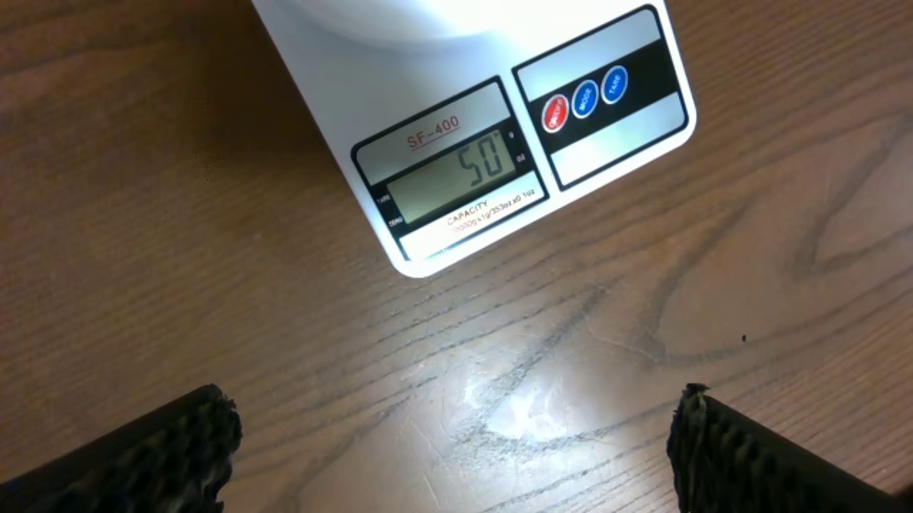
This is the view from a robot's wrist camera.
Question: teleop check: sideways distance from claw to the scale located at [485, 143], in centimetres?
Answer: Right 1.1 cm

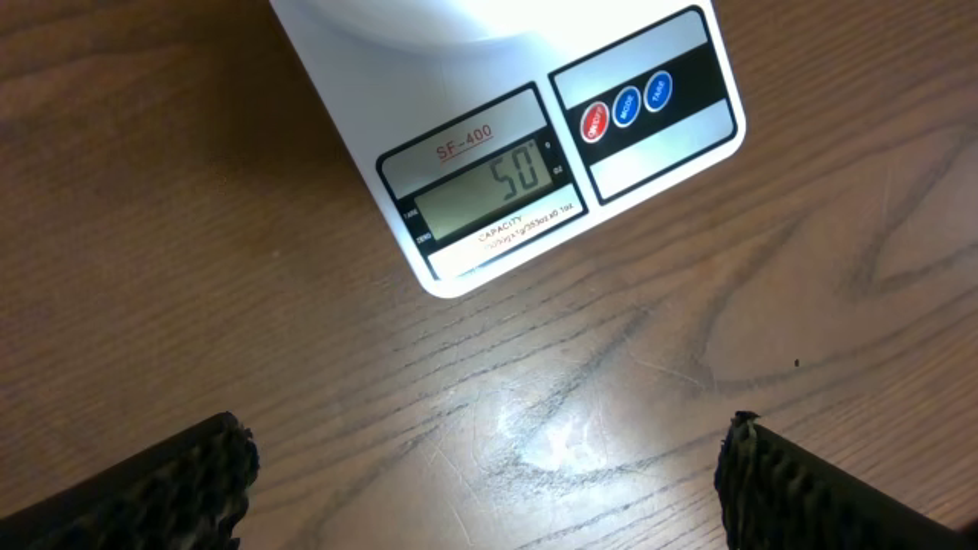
Question: teleop check: sideways distance from claw to the scale located at [505, 182], in centimetres?
Answer: Right 0.5 cm

